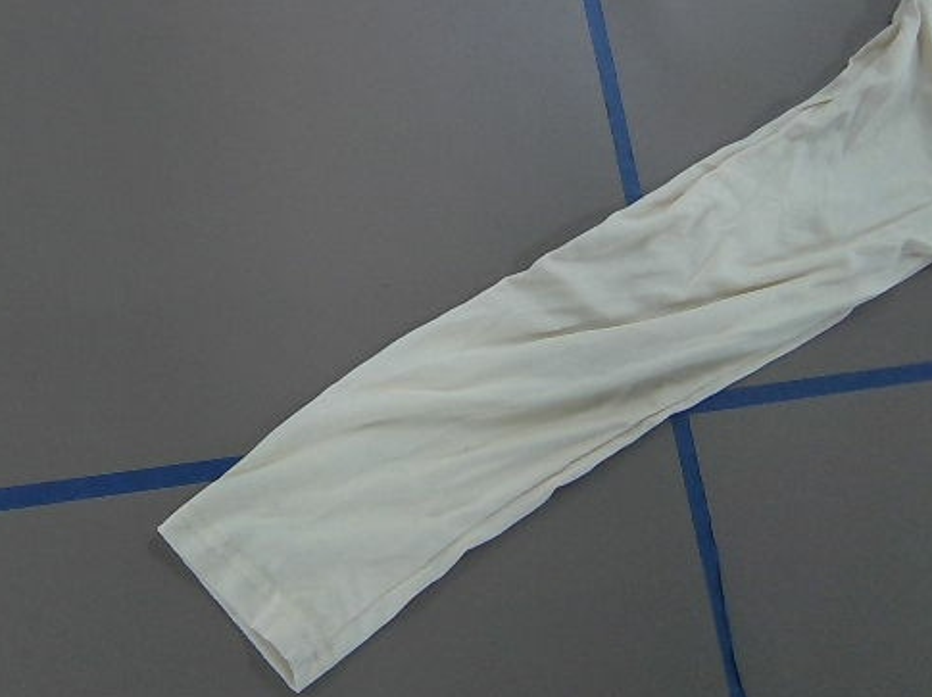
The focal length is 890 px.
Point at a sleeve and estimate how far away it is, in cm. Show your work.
Location: (490, 406)
Opposite edges: (565, 244), (681, 409)
Span in pixels = √((681 - 565)² + (409 - 244)²) = 202 px
True span ≈ 10.3 cm
Depth = focal length × true span / span in pixels = 890 × 10.3 / 202 = 45.4 cm
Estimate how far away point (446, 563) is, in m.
0.421
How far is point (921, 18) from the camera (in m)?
0.527
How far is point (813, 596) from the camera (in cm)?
44.7
